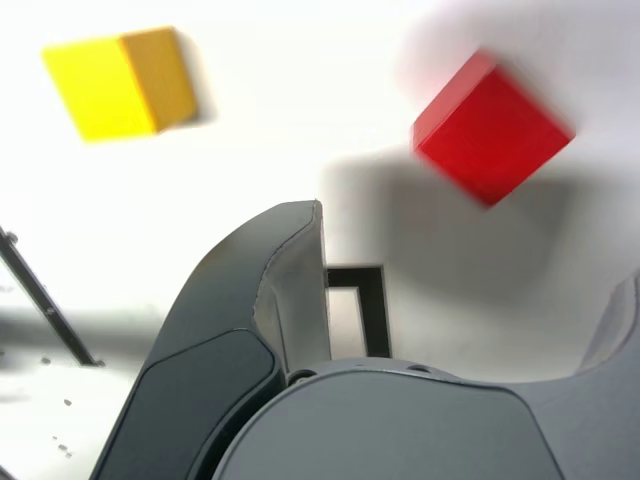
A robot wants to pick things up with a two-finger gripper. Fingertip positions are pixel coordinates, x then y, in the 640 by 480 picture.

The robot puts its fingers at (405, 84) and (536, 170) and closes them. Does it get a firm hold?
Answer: Yes

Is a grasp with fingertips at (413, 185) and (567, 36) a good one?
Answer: Yes

